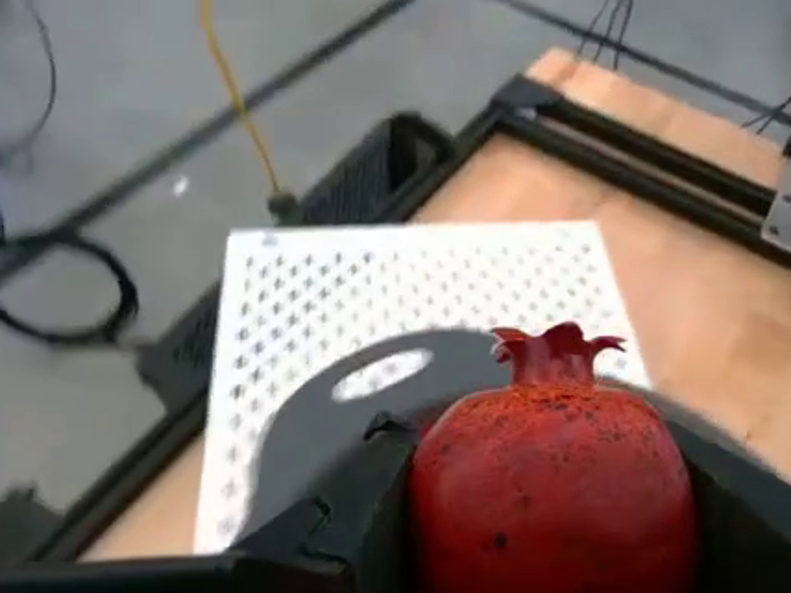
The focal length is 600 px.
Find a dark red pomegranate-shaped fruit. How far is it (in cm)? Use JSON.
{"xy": [551, 499], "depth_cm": 7.7}
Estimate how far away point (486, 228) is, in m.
0.356
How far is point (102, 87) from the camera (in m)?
1.861
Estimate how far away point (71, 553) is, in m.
0.349
